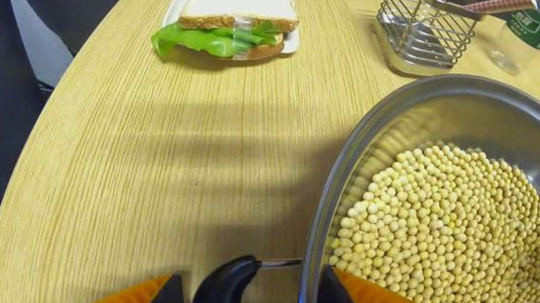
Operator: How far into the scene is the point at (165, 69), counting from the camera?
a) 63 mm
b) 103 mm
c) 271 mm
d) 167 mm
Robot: c
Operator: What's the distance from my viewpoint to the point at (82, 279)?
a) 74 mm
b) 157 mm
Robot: b
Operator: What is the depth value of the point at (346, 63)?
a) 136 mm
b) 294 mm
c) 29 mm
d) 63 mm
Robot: b
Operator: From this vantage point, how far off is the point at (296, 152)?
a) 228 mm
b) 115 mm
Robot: a
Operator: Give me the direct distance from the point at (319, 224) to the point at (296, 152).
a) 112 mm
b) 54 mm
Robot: a
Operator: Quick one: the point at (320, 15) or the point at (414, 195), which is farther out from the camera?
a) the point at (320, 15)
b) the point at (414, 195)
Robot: a
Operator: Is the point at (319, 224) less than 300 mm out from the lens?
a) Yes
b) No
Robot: a
